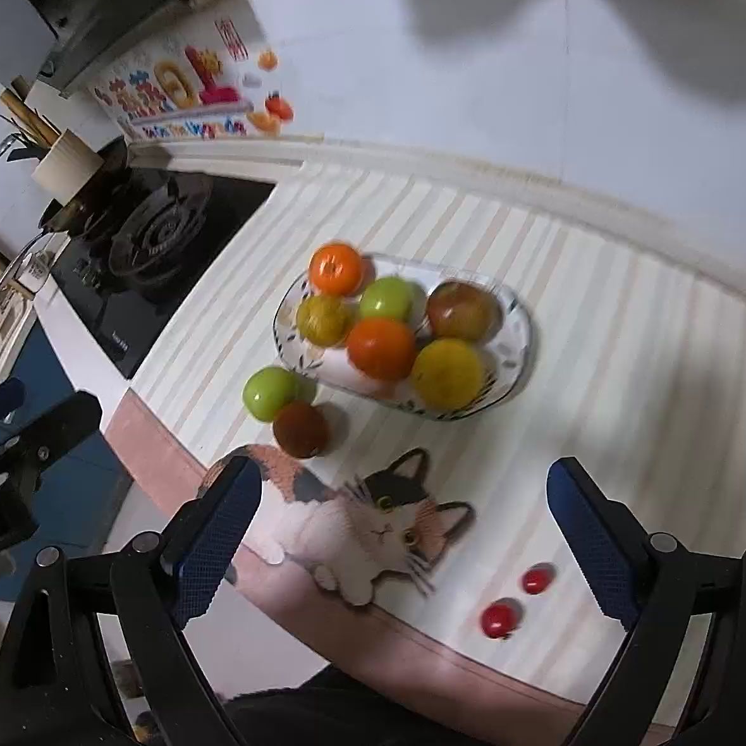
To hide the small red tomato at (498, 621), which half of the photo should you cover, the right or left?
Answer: right
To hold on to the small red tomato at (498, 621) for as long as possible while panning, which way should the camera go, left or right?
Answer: right
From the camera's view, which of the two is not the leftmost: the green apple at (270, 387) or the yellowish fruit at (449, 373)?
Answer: the yellowish fruit
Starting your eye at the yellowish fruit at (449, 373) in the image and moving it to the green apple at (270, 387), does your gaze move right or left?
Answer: left
